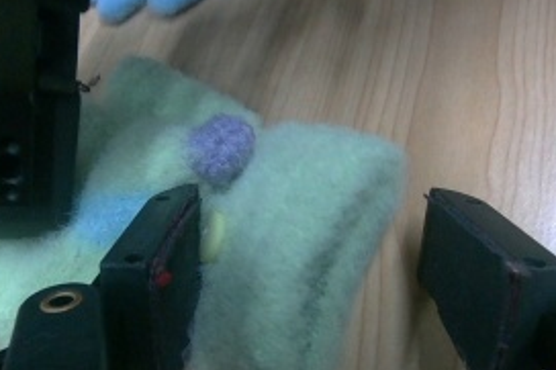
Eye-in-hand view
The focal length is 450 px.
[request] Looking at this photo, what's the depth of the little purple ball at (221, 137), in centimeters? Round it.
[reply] Approximately 10 cm.
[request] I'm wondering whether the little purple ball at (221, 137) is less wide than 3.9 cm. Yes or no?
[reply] Yes
